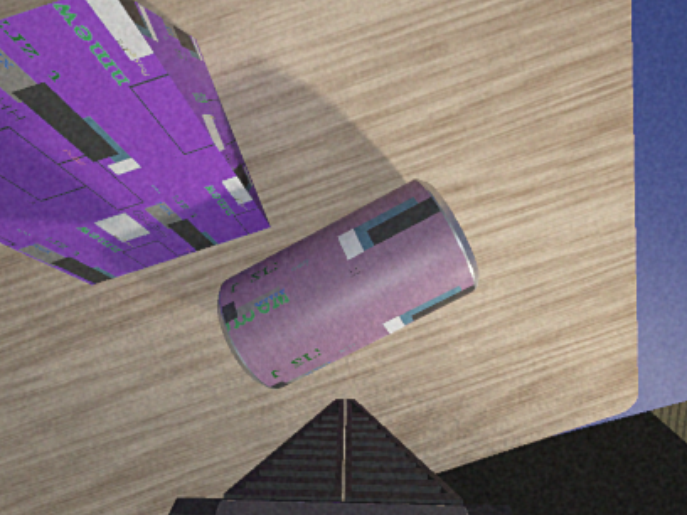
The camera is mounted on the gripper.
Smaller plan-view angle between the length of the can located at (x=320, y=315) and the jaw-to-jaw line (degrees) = 29
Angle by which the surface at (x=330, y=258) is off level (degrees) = 52
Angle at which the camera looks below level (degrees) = 68
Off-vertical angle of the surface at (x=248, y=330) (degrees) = 61
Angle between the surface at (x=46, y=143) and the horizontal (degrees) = 42
